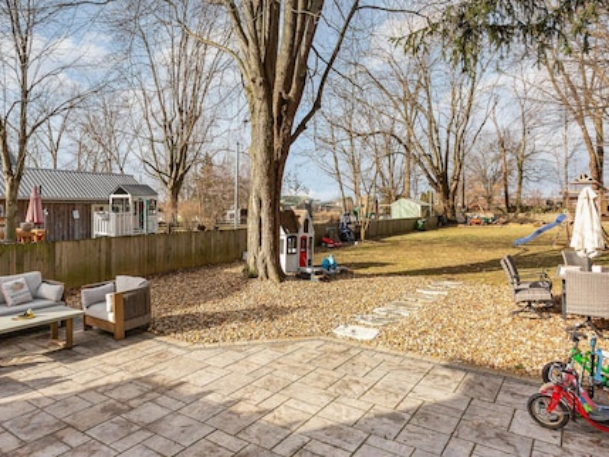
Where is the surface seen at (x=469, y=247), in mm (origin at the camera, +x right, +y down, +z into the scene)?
(7005, 793, 19521)

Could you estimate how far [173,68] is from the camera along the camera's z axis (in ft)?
59.6

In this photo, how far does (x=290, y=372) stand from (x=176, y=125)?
16.3 m

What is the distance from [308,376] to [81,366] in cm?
284

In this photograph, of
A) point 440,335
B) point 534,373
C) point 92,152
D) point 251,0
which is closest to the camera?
point 534,373

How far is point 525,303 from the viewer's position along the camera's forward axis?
830cm

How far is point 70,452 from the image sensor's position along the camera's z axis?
10.8ft

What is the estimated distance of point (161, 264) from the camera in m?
11.8

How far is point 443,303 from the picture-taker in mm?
8976

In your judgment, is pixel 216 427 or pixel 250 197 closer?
pixel 216 427

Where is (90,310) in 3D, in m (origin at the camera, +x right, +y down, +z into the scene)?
(-3.42, 1.30, 6.42)

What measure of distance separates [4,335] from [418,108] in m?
30.2

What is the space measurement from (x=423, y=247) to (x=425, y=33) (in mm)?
12796

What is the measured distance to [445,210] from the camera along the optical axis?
35.8 m

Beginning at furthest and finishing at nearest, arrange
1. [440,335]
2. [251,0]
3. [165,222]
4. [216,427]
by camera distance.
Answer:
[165,222] > [251,0] > [440,335] > [216,427]

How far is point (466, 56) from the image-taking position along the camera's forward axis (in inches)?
310

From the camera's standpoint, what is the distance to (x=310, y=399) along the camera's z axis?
4.47 meters

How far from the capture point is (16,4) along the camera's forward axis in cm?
1029

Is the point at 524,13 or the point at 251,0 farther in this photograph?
the point at 251,0

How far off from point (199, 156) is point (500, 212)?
28100 mm

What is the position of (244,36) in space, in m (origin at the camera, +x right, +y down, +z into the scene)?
(-1.42, -4.49, 9.62)

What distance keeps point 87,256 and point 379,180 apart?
24.9 m

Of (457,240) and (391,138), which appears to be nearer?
(457,240)
